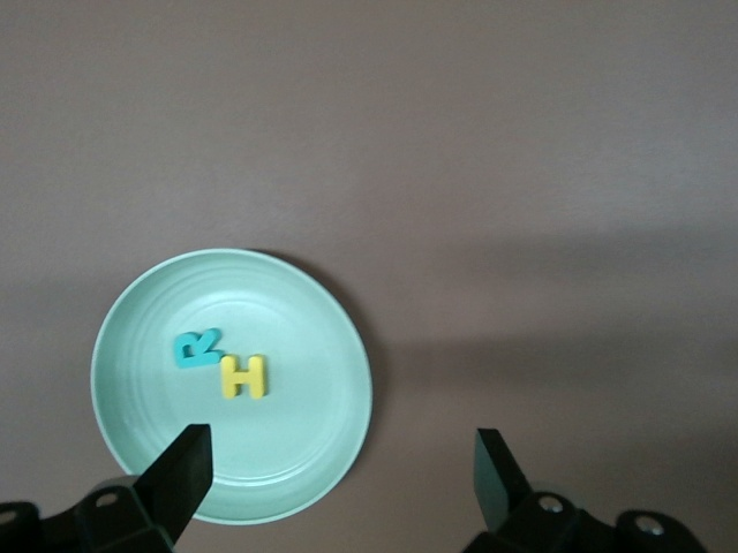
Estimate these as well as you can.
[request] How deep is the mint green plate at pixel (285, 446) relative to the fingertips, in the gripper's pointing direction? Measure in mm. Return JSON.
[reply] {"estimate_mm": 162}
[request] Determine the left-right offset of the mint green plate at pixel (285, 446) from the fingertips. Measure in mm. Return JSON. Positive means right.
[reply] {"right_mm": -55}
